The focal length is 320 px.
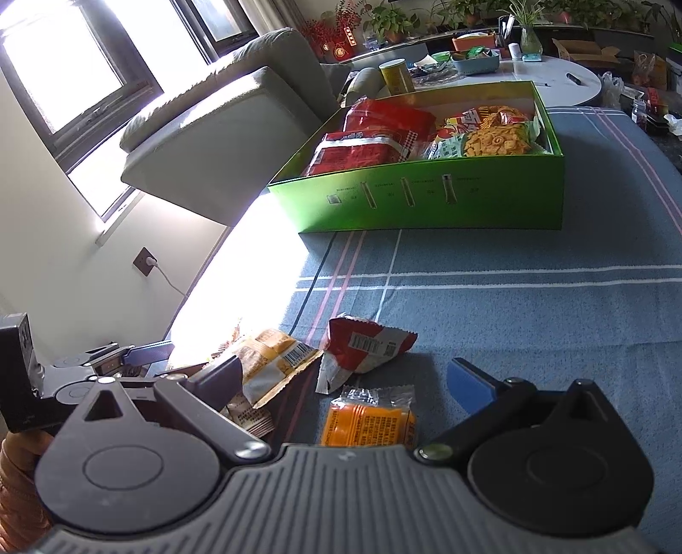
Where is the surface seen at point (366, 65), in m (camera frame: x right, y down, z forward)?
(0.161, -1.601, 1.933)

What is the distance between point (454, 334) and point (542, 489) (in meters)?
0.162

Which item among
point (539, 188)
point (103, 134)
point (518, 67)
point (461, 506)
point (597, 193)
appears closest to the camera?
point (461, 506)

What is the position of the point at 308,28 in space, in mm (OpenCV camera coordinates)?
(-278, -1956, 1847)

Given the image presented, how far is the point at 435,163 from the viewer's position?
0.217 meters

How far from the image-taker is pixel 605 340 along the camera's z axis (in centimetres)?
14.3

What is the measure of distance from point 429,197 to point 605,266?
15.2 centimetres

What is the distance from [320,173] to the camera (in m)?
0.295

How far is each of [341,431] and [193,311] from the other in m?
0.258

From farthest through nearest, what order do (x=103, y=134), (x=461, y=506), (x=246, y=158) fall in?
1. (x=103, y=134)
2. (x=246, y=158)
3. (x=461, y=506)

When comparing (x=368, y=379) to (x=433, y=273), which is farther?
(x=433, y=273)

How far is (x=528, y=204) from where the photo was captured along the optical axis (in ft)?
0.680

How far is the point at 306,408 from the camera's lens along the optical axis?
202 mm

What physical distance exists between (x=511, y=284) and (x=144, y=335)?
119.6cm

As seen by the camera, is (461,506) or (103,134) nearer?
(461,506)

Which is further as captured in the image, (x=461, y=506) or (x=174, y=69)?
(x=174, y=69)

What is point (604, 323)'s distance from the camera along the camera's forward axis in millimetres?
150

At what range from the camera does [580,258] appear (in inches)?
7.33

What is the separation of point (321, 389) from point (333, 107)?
68.1 cm

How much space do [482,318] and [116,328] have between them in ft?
3.774

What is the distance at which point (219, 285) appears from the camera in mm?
348

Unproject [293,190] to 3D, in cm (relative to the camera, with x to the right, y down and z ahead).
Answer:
(-5.0, -9.0, 29.8)

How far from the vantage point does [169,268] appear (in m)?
1.141
